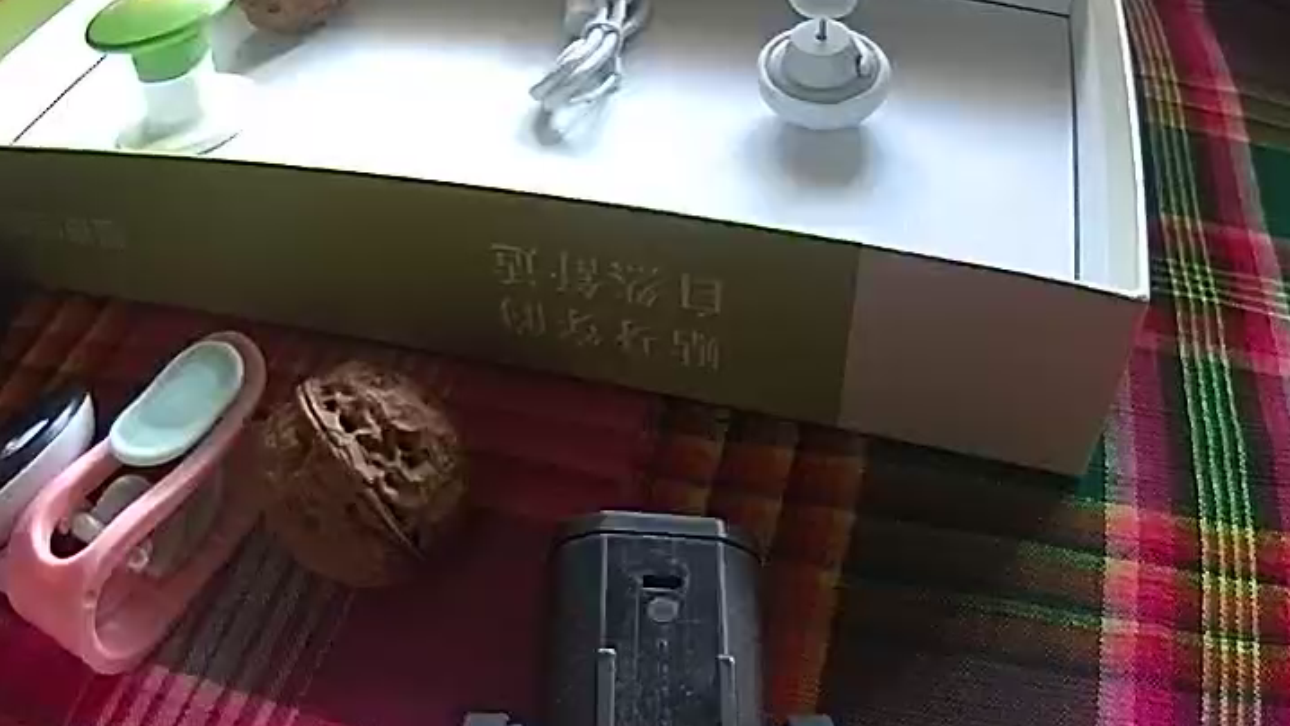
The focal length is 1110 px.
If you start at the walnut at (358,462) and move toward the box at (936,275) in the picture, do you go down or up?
Up
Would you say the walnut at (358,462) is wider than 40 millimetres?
No
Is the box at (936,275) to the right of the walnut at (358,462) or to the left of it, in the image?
Right
